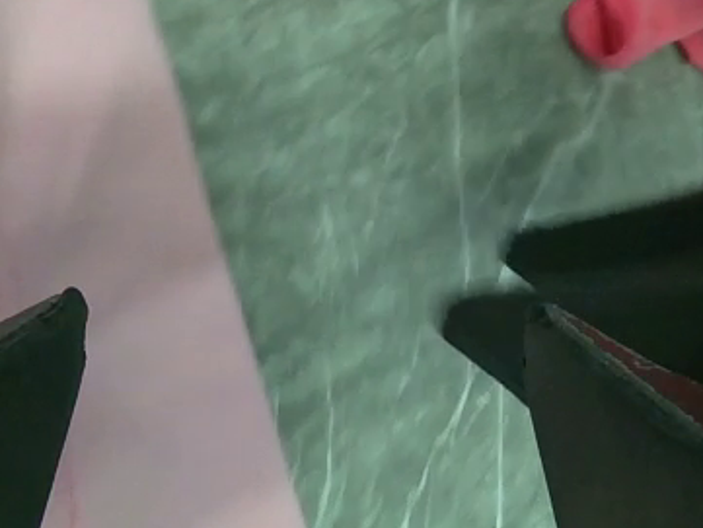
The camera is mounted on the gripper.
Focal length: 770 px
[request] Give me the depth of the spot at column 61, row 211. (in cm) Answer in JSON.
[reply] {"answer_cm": 21.9}
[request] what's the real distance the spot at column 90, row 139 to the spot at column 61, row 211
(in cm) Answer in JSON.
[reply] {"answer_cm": 2.4}
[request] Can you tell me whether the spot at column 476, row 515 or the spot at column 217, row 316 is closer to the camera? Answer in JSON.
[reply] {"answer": "spot at column 217, row 316"}
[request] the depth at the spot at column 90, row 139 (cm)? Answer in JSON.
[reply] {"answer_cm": 22.5}
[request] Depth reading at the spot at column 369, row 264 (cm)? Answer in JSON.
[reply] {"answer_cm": 29.7}
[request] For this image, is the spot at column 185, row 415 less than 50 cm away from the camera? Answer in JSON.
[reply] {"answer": true}
